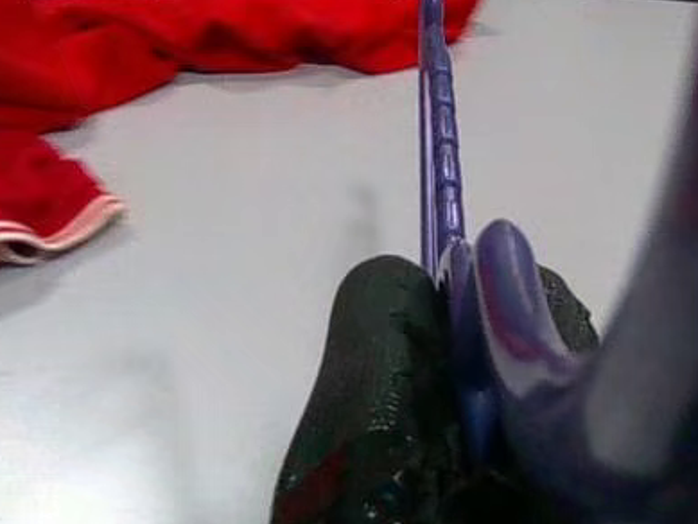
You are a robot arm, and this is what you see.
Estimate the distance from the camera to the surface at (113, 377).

Approximately 25.8cm.

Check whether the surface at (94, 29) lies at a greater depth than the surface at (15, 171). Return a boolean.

True

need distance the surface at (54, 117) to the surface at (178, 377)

Approximately 20.1cm.

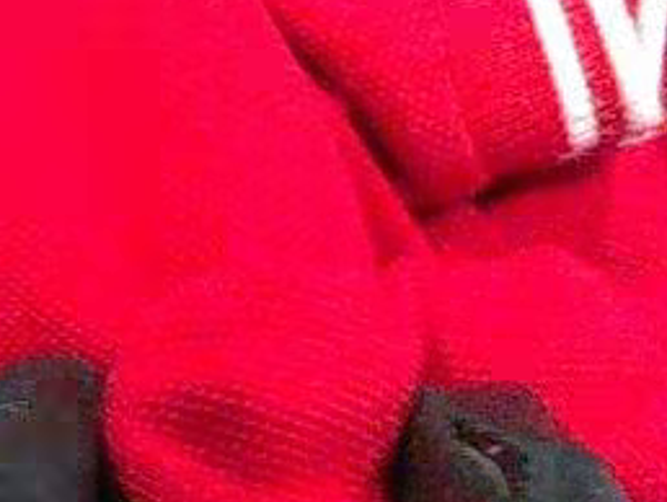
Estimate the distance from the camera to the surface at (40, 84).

Approximately 10.8cm.

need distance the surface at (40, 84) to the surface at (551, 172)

Approximately 5.7cm.

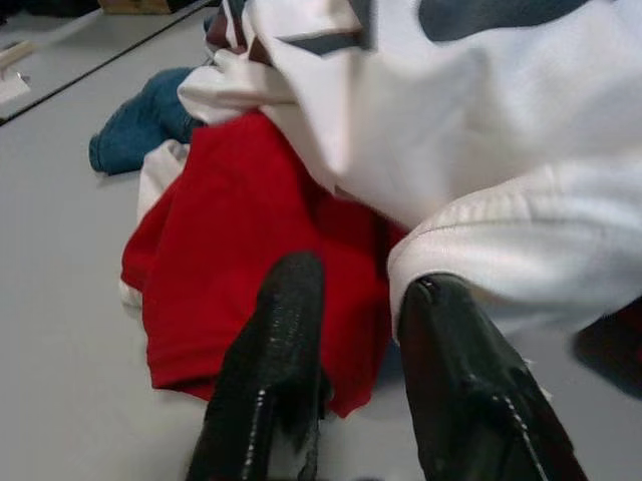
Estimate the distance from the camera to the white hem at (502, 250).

Approximately 9.4cm.

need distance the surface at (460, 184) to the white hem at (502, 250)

Approximately 3.1cm.

